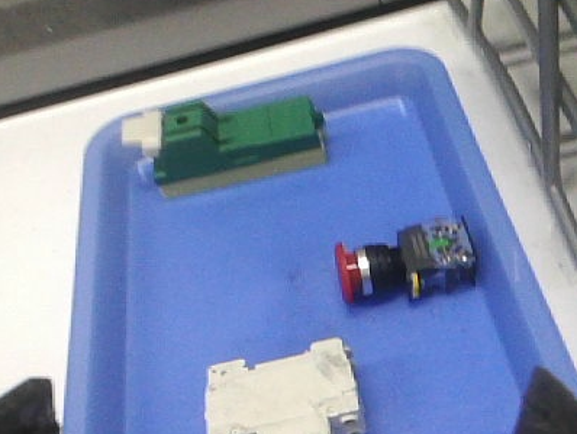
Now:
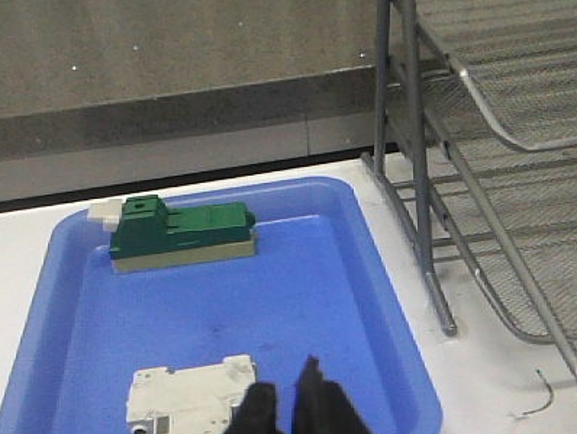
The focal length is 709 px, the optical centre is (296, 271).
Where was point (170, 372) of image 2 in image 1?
[249, 367]
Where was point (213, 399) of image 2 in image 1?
[306, 407]
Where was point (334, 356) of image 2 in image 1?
[440, 312]
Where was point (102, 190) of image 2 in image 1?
[131, 76]
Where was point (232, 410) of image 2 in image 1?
[330, 422]
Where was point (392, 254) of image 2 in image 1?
[498, 152]
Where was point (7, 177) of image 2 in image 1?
[20, 74]
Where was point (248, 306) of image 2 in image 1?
[327, 242]
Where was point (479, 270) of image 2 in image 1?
out of view
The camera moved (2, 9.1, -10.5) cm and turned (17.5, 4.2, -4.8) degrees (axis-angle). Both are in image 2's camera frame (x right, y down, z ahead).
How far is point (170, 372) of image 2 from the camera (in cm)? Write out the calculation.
In image 1: (249, 367)
Lens distortion: small
With the camera's turn undone = (249, 367) rotated by (-17.5, -4.2, 4.8) degrees = (171, 599)
Parallax in y = 599 - 372 = 227 px
Pixels from centre = 599 - 271 = 328 px
Depth = (focal length × move down - pixels from centre × move ahead) / parallax = (709 × 9.1 - 328 × (-10.5)) / 227 = (6451.9 - (-3444)) / 227 = 9895.9 / 227 = 43.6 cm
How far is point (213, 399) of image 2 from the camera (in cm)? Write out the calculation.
In image 1: (306, 407)
Lens distortion: small
With the camera's turn undone = (306, 407) rotated by (-17.5, -4.2, 4.8) degrees = (229, 652)
Parallax in y = 652 - 399 = 253 px
Pixels from centre = 652 - 271 = 381 px
Depth = (focal length × move down - pixels from centre × move ahead) / parallax = (709 × 9.1 - 381 × (-10.5)) / 253 = (6451.9 - (-4000.5)) / 253 = 10452.4 / 253 = 41.3 cm
